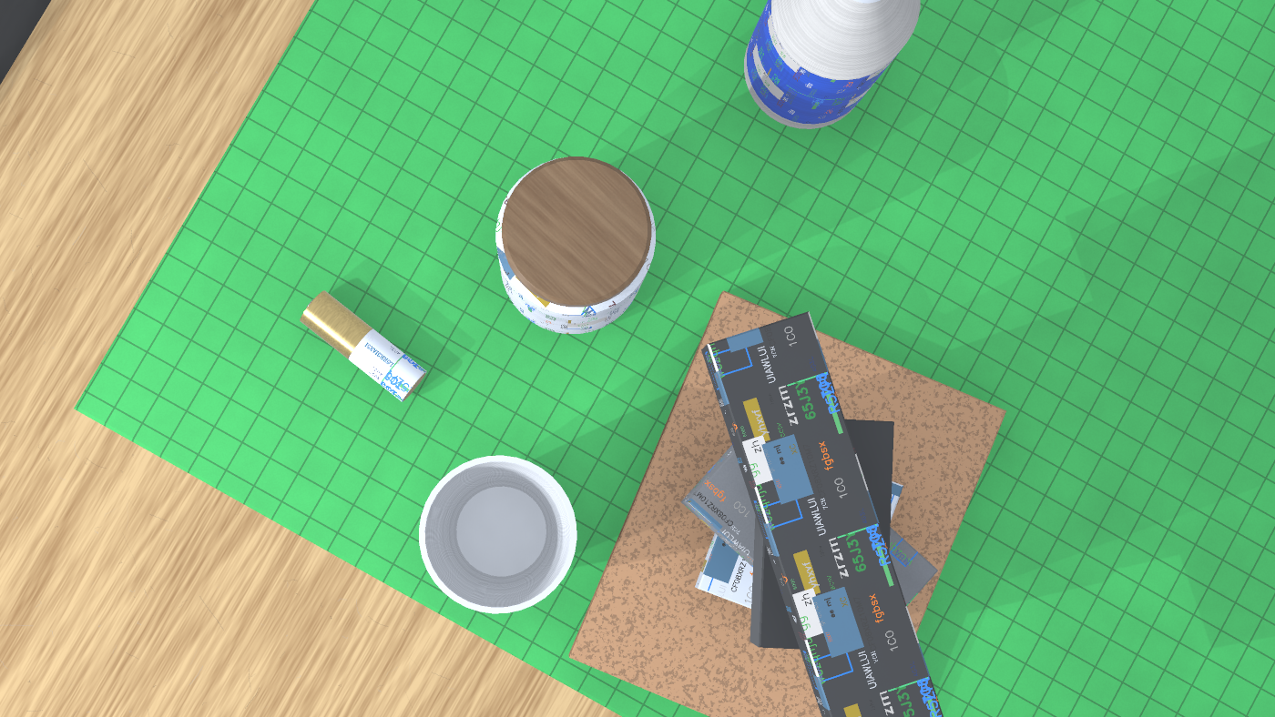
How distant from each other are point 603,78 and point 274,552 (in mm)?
735

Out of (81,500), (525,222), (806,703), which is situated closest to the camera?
(525,222)

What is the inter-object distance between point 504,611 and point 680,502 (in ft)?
0.425

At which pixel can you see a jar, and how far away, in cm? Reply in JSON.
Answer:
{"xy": [575, 244], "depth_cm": 93.6}

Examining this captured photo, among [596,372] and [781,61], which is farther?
[596,372]

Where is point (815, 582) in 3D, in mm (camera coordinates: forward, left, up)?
(894, -81, -102)

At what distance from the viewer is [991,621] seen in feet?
3.509

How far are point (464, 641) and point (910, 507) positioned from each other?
712mm

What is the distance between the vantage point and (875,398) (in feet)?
3.457

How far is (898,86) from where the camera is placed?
108.8 centimetres

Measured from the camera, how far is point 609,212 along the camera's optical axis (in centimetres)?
93.8

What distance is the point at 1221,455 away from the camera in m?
1.082

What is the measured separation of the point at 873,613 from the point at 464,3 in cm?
41.4

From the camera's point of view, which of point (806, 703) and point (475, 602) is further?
point (806, 703)

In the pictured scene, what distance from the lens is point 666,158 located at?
107.9 cm

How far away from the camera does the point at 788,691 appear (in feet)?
3.412

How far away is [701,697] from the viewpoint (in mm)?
1038

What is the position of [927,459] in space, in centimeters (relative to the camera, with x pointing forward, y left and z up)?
(105.3, -15.5, -5.4)
